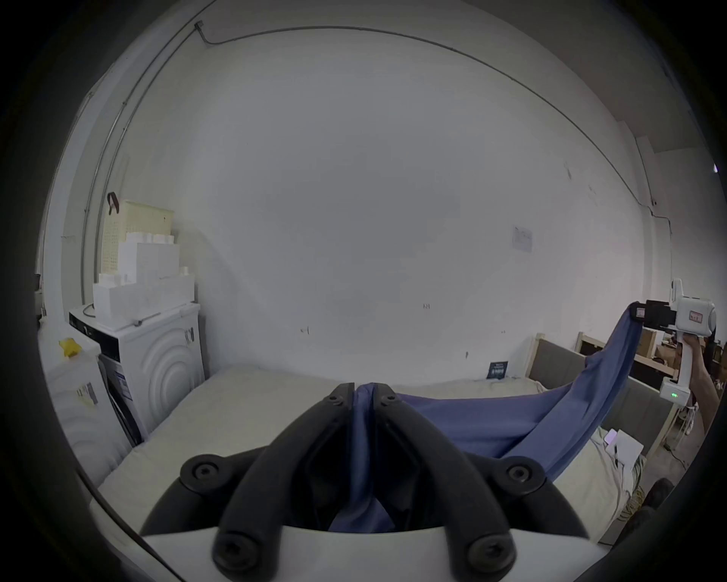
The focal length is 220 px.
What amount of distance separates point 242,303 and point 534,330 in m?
1.991

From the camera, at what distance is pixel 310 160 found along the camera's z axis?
1002 mm

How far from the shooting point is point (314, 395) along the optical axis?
92.8 cm

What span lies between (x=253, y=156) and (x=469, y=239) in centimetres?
134.9

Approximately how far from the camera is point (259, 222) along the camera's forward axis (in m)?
1.025

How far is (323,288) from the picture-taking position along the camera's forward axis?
1.101 metres

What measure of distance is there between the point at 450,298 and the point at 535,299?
2.526ft

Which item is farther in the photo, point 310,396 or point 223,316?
point 223,316

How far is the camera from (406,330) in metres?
1.171

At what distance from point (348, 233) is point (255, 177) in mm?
624

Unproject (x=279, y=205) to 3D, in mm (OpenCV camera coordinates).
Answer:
(-449, -456, 1023)

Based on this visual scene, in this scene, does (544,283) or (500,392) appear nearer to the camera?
(500,392)

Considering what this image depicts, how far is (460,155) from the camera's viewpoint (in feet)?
3.542

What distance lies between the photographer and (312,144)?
38.90 inches

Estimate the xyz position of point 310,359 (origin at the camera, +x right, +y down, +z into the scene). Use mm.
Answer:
(-299, 376, 1134)

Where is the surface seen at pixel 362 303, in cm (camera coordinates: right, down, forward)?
(-1.1, 6.1, 112.8)

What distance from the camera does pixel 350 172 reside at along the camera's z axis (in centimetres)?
103.4

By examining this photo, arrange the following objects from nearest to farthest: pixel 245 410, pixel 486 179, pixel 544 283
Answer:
pixel 245 410
pixel 486 179
pixel 544 283

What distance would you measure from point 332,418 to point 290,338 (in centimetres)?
112.9

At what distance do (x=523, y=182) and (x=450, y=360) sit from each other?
1.372m

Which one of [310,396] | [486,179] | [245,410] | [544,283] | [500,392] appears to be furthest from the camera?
[544,283]

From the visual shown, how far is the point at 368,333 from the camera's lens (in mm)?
1150
